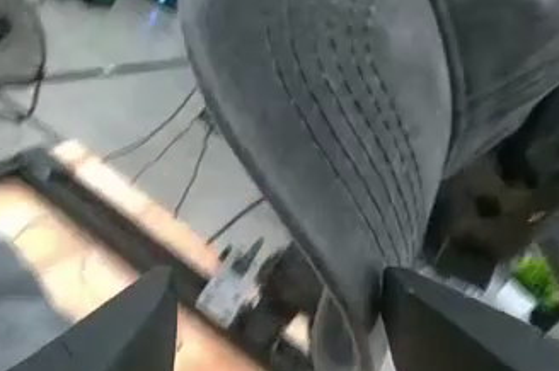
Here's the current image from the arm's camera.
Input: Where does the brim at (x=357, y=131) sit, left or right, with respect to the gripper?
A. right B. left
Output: A
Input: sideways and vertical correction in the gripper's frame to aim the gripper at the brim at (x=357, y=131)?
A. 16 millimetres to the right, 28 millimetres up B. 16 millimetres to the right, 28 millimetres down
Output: A
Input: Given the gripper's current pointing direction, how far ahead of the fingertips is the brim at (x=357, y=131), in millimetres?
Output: 10 millimetres.
